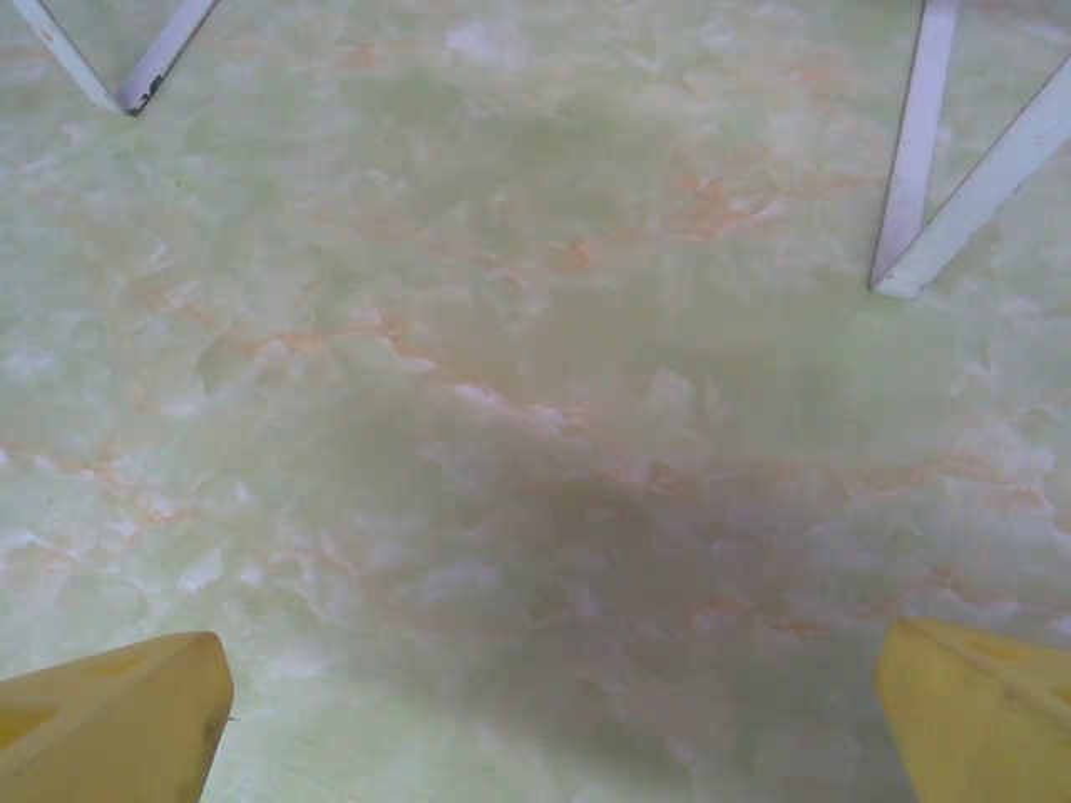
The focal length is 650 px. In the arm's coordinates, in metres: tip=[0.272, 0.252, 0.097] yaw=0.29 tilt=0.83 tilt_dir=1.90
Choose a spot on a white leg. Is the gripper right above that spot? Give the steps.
White leg: at (1035, 134)
Where the gripper would land: (566, 665)
Offset right in the image ≈ 0.106 m
Offset up in the image ≈ 0.103 m
Image right, in the arm's axes = (cos(yaw), sin(yaw)) = (cos(0.29), sin(0.29)) = (0.958, 0.286)
Image up, in the arm's axes = (-sin(yaw), cos(yaw)) = (-0.286, 0.958)
Move = offset right · image right + offset up · image up = 0.106 · (0.958, 0.286) + 0.103 · (-0.286, 0.958) = (0.072, 0.129) m
Target = tip + move = (0.272, 0.252) + (0.072, 0.129) = (0.344, 0.381) m
Length of the move = √(0.072² + 0.129²) = 0.148 m
Lined up (within 0.02 m)? 0.148 ≥ 0.02, so no
